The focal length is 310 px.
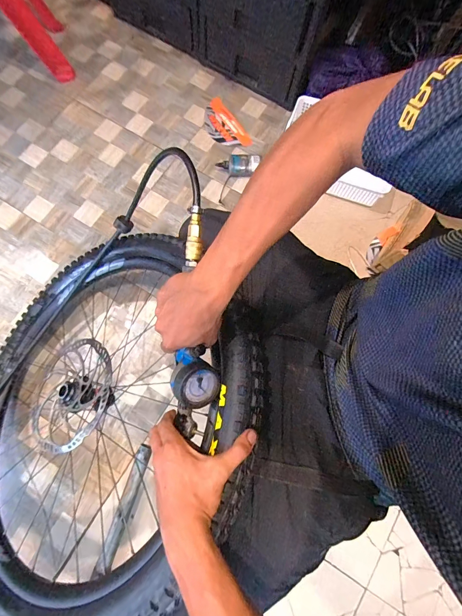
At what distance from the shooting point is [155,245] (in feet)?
2.08

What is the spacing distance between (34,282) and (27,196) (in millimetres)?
272

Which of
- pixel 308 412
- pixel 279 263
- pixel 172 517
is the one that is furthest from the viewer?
pixel 279 263

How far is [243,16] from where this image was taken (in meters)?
0.83

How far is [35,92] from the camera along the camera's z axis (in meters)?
1.00

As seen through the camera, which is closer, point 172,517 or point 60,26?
point 172,517

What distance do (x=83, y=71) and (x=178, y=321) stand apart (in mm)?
1099

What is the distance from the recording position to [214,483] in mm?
356

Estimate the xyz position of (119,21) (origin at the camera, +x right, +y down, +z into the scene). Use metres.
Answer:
(-0.389, -1.004, 1.081)

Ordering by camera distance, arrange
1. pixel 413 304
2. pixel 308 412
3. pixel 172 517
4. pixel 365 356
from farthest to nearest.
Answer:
pixel 308 412 > pixel 365 356 > pixel 172 517 > pixel 413 304

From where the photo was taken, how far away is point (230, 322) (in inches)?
18.17

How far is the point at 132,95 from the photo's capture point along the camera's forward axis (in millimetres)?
1016

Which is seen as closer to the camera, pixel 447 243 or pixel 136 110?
pixel 447 243

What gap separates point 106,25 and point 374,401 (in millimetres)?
1453

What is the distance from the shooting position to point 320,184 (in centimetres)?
31.3

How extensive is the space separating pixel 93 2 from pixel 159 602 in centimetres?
165.2

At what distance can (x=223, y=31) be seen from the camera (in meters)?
0.90

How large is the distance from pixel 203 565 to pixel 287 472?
16.2cm

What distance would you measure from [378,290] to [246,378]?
0.20m

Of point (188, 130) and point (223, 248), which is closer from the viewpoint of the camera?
point (223, 248)

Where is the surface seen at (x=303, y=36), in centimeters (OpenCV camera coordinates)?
(19.2, -71.9, 81.7)

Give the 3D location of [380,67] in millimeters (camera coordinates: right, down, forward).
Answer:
(416, -671, 860)

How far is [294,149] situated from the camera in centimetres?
30.8
